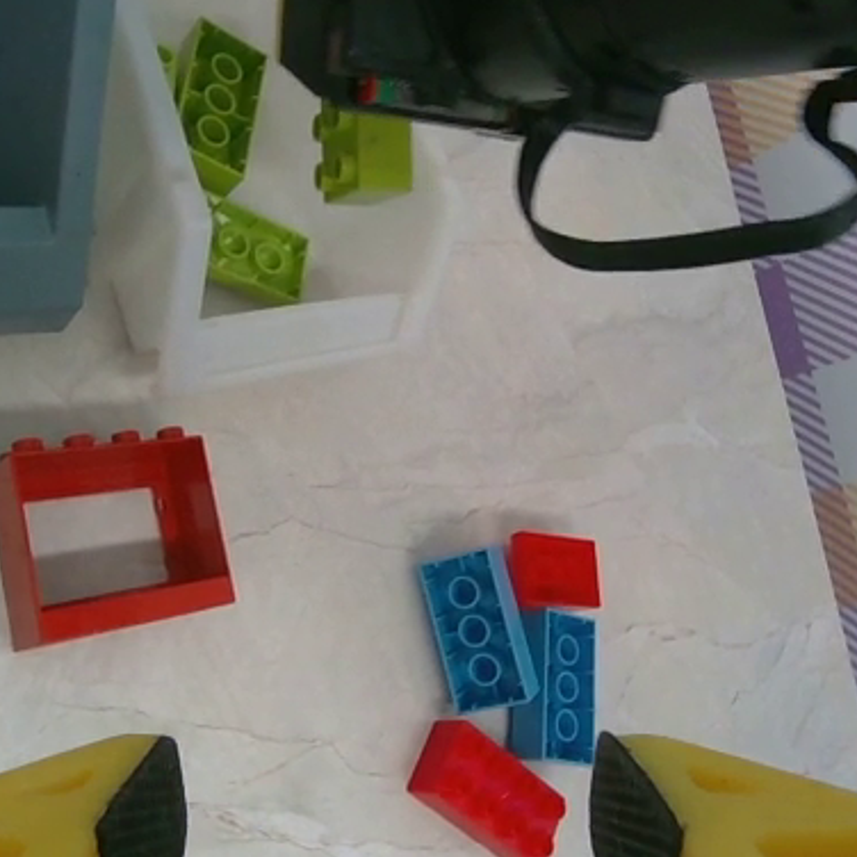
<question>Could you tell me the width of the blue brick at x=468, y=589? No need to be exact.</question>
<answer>Around 3 cm.</answer>
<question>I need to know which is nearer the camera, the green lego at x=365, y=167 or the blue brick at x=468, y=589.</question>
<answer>The green lego.</answer>
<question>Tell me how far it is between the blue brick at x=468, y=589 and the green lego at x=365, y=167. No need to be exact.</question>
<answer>Around 17 cm.</answer>
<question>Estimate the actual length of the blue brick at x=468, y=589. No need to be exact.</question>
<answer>Around 6 cm.</answer>
